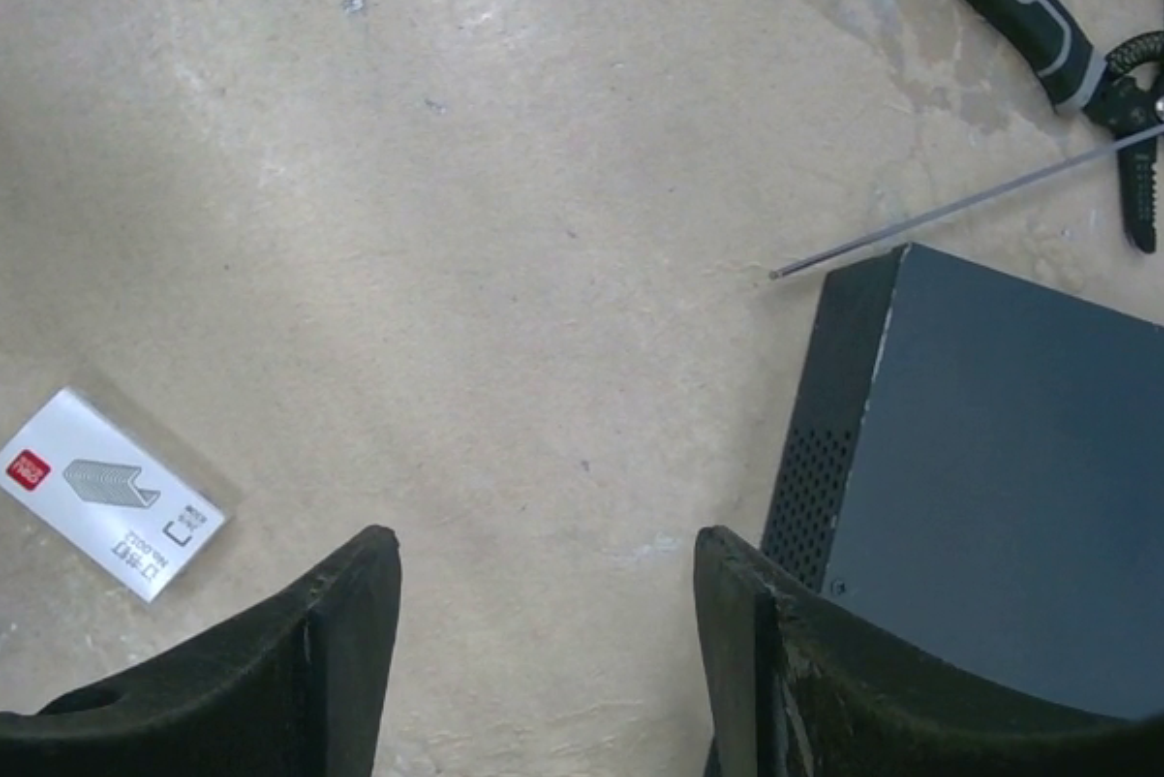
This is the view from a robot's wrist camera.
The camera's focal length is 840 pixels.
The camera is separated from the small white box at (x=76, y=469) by 22.0 centimeters.
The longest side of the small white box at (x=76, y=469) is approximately 5.4 centimeters.
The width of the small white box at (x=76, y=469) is 3.0 centimeters.
